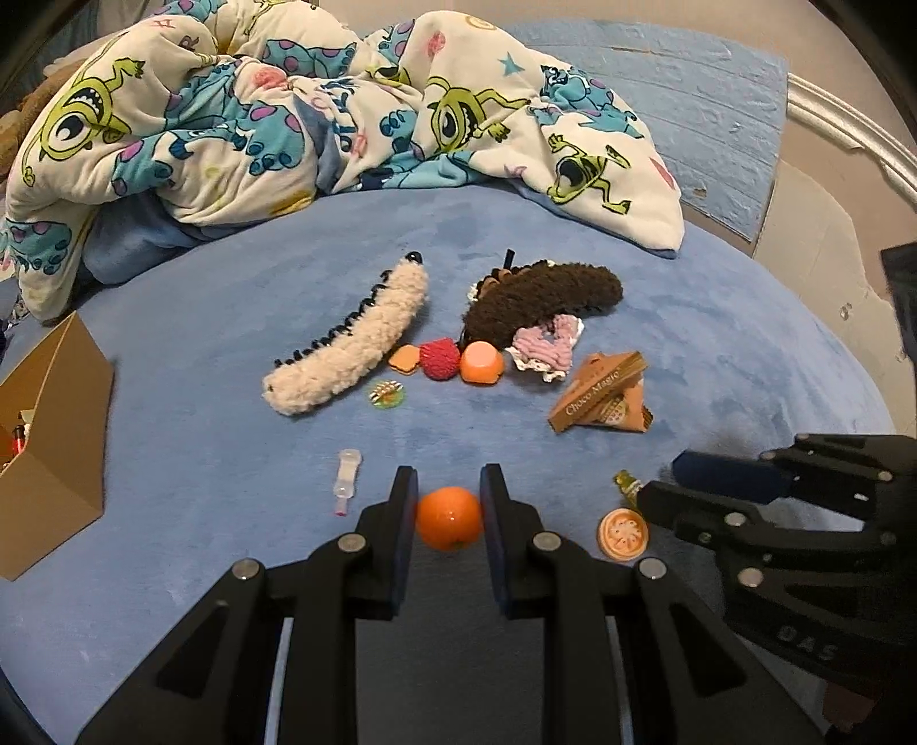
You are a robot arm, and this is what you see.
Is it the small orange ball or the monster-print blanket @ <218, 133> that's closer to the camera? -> the small orange ball
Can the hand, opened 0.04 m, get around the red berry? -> yes
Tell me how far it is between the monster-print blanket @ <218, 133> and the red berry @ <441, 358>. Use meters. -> around 0.487 m
